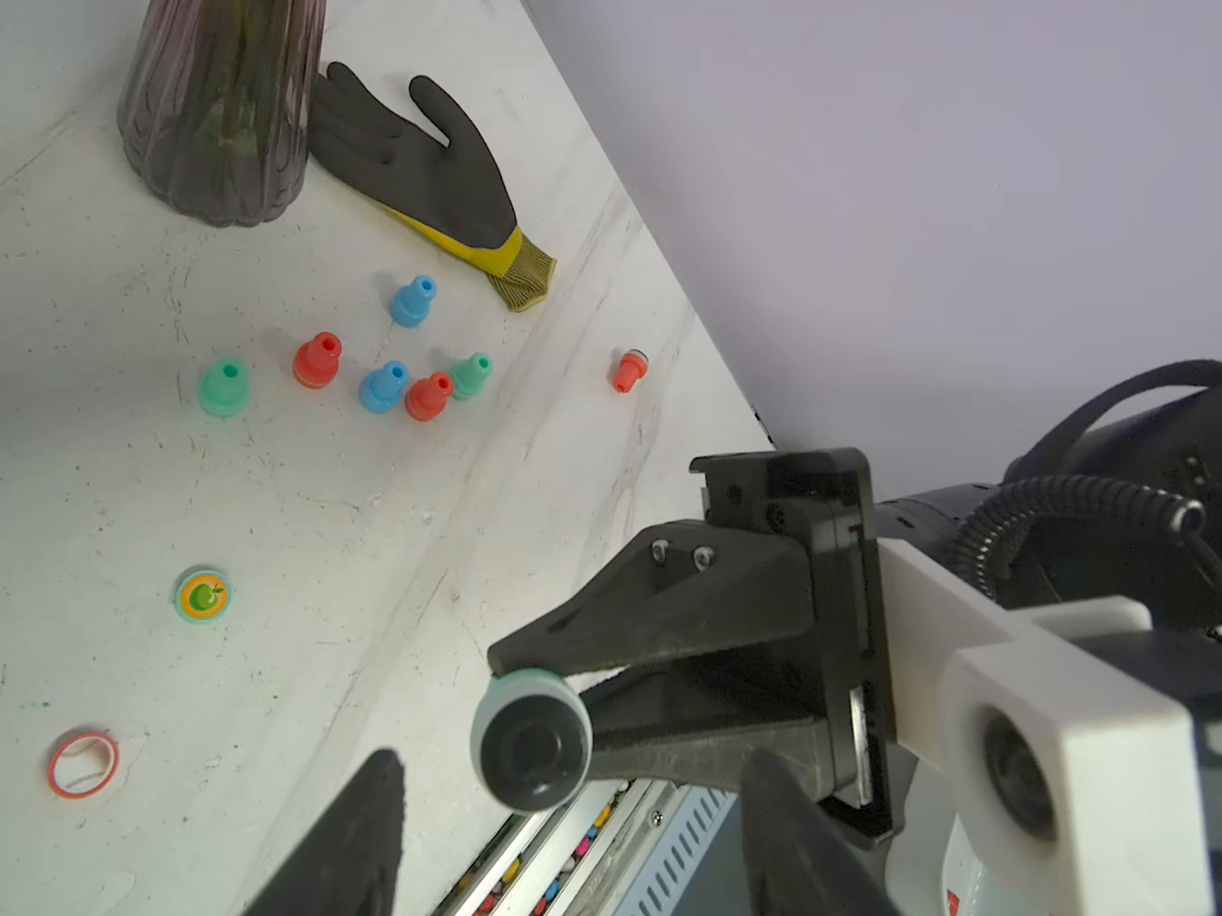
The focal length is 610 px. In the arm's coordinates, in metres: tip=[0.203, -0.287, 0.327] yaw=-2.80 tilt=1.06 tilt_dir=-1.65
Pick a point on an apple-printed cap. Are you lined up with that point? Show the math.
Apple-printed cap: pixel (205, 594)
Where the gripper would land if lowered straight down: (235, 765)
Error right in the image ≈ -0.032 m
Error up in the image ≈ 0.079 m
Image right, in the arm's axes = (cos(yaw), sin(yaw)) = (cos(-2.80), sin(-2.80)) = (-0.942, -0.335)
Image up, in the arm's axes = (-sin(yaw), cos(yaw)) = (0.335, -0.942)
Move = error right × image right + error up × image up = -0.032 × (-0.942, -0.335) + 0.079 × (0.335, -0.942) = (0.057, -0.064) m
Goal = tip + move = (0.203, -0.287) + (0.057, -0.064) = (0.260, -0.351) m
Distance to move = √(0.057² + (-0.064)²) = 0.086 m
Lined up (within 0.02 m)? 0.086 ≥ 0.02, so no
